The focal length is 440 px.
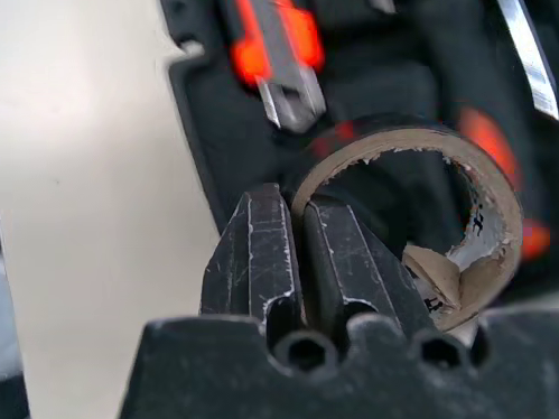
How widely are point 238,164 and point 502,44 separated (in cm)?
9.9

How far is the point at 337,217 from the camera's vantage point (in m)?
0.082

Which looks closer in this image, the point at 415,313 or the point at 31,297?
the point at 415,313

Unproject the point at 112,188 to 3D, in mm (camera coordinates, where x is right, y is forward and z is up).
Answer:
(-65, 171, 8)

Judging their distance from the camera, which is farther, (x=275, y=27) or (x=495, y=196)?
(x=275, y=27)

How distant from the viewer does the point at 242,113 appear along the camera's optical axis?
0.150m

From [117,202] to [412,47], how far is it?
0.405 ft

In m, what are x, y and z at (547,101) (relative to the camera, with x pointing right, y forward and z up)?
(0.090, 0.151, 0.037)

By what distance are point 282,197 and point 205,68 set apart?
3.07 inches

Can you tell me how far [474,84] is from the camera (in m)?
0.148

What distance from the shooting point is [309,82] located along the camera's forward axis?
15.1 centimetres

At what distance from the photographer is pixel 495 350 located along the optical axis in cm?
5.1

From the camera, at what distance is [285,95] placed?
15.1cm

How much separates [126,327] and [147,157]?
0.066m

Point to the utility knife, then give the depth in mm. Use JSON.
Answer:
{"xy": [270, 29], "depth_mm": 149}

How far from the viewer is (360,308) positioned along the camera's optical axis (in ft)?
0.210

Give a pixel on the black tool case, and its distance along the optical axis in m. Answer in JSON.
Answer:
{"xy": [375, 70], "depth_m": 0.154}

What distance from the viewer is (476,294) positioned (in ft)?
0.354

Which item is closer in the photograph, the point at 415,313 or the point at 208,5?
the point at 415,313

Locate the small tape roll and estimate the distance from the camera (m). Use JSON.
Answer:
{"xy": [416, 214], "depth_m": 0.145}
